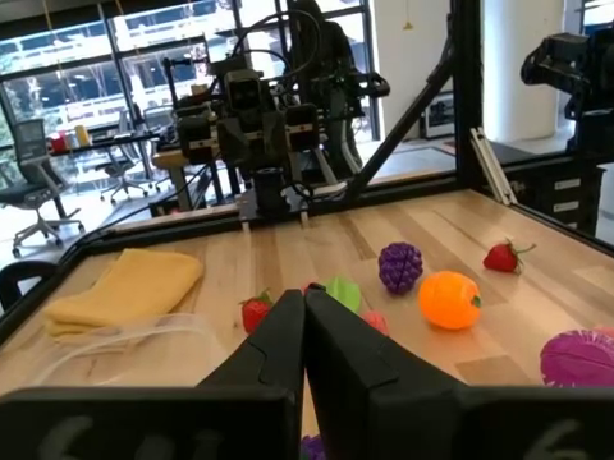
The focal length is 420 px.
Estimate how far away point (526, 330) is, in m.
0.367
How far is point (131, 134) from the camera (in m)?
3.816
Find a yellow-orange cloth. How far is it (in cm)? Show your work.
Position in the image: (142, 286)
Endpoints: (45, 309), (201, 266)
Size in the image = √((201 - 45)² + (309 - 266)²) = 162 px
True size ≈ 20.0 cm
Distance from the camera = focal length · true size / size in the image = 420 · 20.0 / 162 = 51.9 cm
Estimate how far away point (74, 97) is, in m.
3.932
